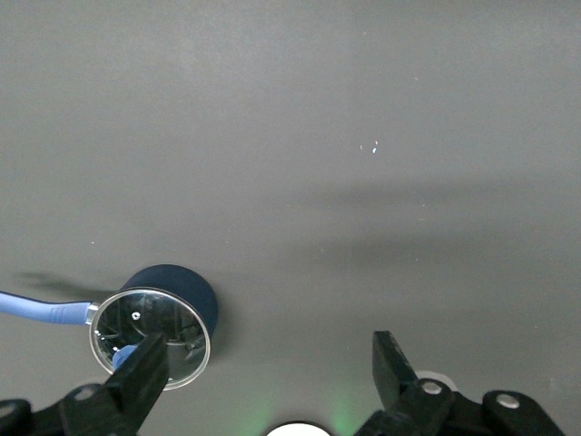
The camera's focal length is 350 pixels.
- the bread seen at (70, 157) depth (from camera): Not found.
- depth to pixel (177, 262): 55.1 cm.
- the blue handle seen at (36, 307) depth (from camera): 48.2 cm.
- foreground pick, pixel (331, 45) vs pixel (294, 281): Pixel (331, 45).
